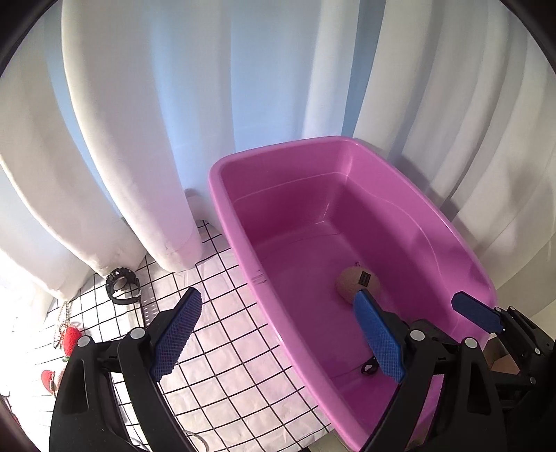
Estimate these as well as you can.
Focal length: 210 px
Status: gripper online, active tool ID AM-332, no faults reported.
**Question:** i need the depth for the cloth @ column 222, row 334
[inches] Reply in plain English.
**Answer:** The camera is separated from the cloth @ column 222, row 334 by 11.6 in.

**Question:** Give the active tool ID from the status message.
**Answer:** AM-332

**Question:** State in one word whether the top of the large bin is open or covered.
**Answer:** Open

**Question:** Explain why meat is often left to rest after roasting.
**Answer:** Resting lets the juices settle back through the meat so it stays moist when cut.

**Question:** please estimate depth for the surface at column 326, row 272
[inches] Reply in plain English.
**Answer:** As far as I can tell, the surface at column 326, row 272 is 14.7 in from the camera.

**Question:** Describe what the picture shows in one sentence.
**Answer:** Black gripper fingers are positioned over a table with a black grid pattern, where a purple-pink bin holds a couple of small items and other small objects lie on the left, with white curtains behind.

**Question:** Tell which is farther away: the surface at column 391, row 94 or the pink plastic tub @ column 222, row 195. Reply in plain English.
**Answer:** From the camera's viewpoint, the farther of the surface at column 391, row 94 and the pink plastic tub @ column 222, row 195 is the surface at column 391, row 94.

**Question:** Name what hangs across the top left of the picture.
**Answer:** White curtains

